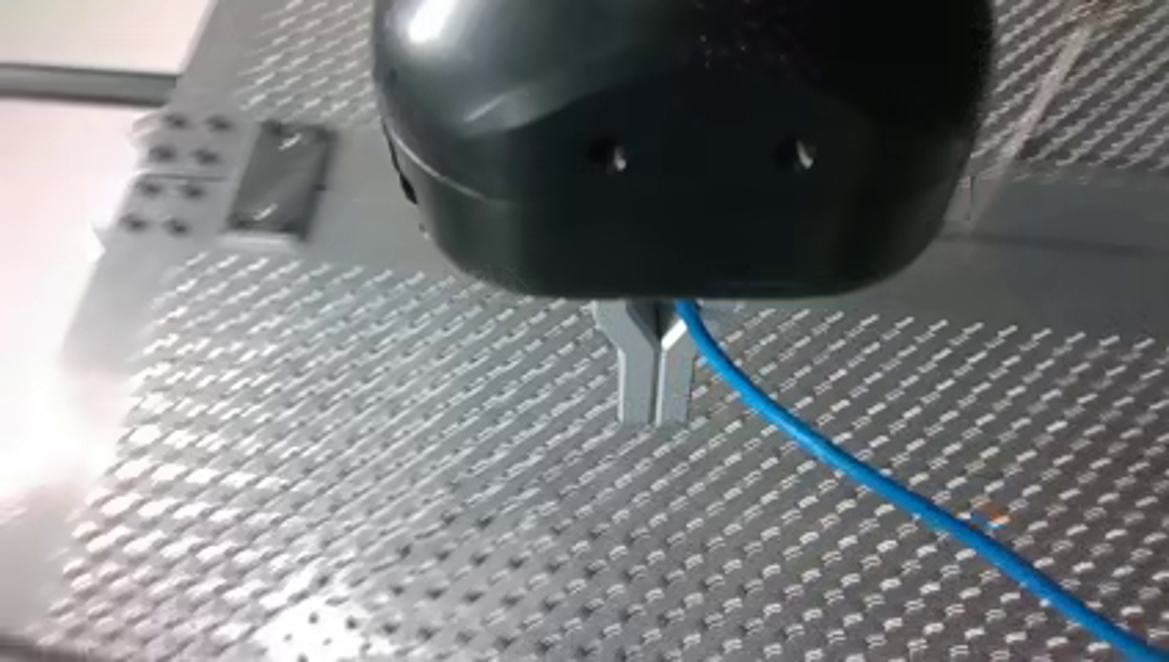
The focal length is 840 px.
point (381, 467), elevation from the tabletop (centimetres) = 0
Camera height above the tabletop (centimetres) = 44
